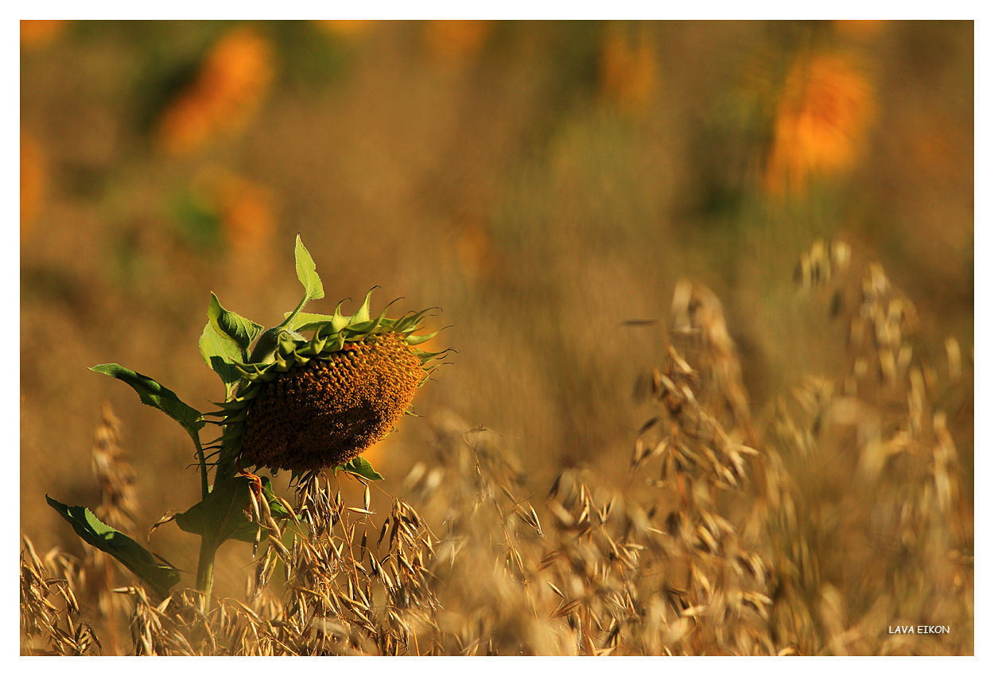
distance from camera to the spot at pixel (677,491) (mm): 690
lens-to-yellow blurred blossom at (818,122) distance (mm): 998
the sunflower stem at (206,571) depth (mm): 649
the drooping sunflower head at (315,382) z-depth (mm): 592
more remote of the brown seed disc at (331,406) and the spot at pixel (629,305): spot at pixel (629,305)
